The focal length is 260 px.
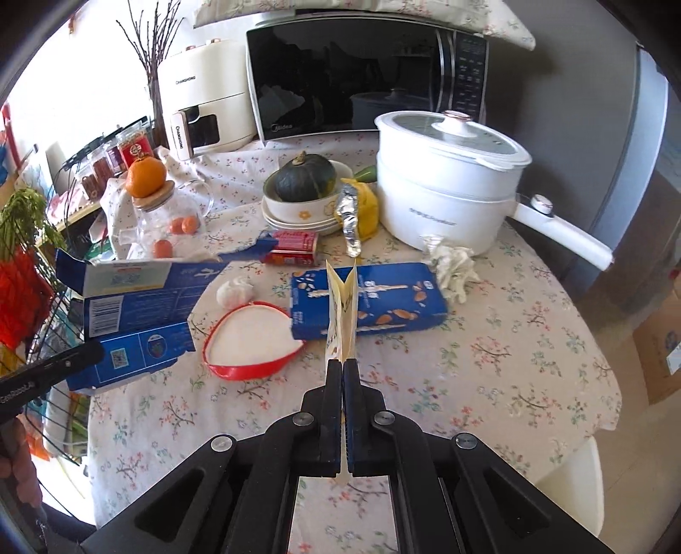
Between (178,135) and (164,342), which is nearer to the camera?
(164,342)

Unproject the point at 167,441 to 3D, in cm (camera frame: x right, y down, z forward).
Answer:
(-20.0, 16.2, 21.9)

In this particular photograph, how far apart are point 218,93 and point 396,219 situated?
18.54 inches

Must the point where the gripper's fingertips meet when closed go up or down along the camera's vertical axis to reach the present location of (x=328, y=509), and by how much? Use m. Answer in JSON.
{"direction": "down", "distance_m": 0.156}

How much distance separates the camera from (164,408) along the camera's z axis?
24.4 centimetres

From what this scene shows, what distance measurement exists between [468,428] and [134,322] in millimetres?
331

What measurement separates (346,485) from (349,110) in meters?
0.562

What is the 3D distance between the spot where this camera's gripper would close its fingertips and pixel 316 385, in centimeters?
15.1

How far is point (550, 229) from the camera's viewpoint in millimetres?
291

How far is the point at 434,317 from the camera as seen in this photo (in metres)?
0.289

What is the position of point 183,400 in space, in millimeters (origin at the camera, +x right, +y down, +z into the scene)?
(-188, 119, 253)

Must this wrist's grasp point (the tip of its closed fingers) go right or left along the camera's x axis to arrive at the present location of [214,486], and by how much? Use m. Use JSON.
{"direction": "left", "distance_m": 0.033}

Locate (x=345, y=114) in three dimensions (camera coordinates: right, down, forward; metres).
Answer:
(0.007, -0.349, 0.403)

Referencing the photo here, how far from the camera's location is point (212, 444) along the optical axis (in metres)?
0.063

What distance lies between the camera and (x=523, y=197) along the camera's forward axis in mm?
314

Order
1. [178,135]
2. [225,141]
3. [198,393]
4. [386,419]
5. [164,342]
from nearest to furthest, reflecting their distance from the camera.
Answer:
[386,419]
[164,342]
[198,393]
[178,135]
[225,141]

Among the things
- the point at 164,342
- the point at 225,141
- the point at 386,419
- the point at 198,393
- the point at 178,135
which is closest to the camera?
the point at 386,419

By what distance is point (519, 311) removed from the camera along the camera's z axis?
0.310 metres

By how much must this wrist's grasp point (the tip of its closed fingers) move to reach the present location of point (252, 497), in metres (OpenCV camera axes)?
(-0.022, 0.010, -0.083)

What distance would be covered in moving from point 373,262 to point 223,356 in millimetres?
238

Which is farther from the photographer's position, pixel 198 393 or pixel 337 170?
pixel 337 170

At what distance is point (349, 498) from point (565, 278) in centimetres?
58.6

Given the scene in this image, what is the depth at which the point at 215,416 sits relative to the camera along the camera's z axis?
24.4cm

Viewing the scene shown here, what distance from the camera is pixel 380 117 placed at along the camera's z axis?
31.1cm

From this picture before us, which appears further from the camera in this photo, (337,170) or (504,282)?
(337,170)

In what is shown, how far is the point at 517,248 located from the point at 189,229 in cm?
61.7

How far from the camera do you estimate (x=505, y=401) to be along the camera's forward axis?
236 mm
